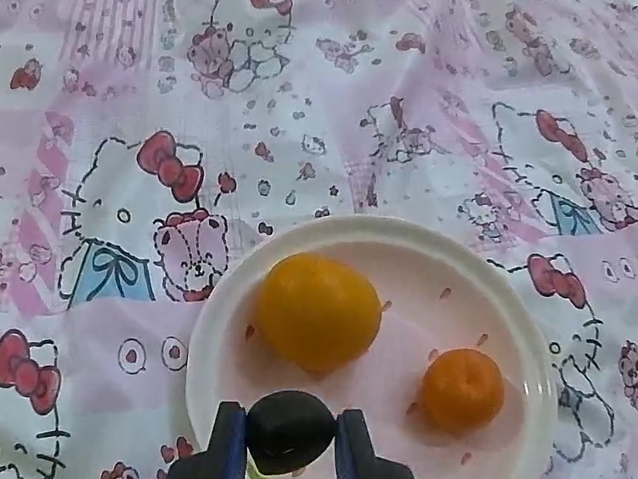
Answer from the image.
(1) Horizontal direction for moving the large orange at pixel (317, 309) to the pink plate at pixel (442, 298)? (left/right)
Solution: Right.
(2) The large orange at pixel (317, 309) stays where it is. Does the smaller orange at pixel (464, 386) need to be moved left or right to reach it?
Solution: Left.
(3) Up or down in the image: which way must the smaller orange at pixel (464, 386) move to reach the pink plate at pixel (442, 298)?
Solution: Up.
